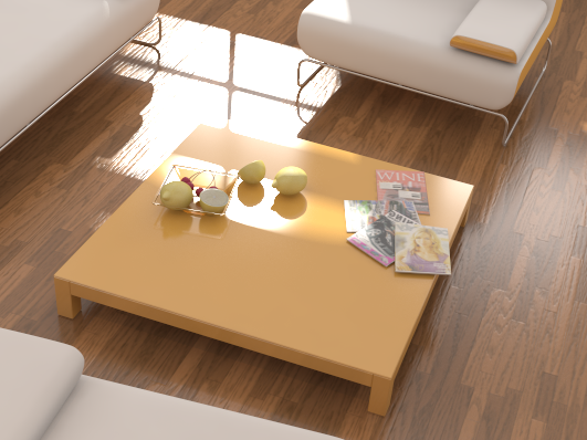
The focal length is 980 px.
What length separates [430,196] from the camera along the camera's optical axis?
3.28 meters

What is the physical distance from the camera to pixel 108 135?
373cm

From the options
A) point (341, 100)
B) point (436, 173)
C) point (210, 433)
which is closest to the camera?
point (210, 433)

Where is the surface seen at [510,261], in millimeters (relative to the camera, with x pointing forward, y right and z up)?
(3264, 732, -141)

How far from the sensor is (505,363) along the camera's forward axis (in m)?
2.87

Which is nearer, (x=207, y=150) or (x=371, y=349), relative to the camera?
(x=371, y=349)

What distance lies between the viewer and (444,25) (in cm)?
388

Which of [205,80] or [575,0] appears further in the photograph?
[575,0]

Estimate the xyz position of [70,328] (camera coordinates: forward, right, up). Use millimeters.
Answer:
(2895, -633, -311)

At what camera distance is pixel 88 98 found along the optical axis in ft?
12.9

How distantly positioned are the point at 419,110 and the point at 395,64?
0.99 ft

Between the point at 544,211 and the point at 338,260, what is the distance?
958 mm

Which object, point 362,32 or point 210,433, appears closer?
point 210,433

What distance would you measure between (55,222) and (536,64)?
7.69ft

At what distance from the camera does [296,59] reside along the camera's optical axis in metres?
4.32

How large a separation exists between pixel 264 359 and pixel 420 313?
47cm

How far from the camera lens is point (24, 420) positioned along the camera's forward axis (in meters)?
2.07

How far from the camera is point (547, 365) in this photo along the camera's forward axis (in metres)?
2.87

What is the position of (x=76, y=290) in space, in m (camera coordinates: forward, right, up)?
(2.85, -0.60, -0.20)

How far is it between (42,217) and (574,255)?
1785 mm

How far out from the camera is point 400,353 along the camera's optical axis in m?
2.66

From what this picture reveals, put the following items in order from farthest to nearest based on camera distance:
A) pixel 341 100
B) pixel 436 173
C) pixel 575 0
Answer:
pixel 575 0 → pixel 341 100 → pixel 436 173

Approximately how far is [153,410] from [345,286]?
33.5 inches
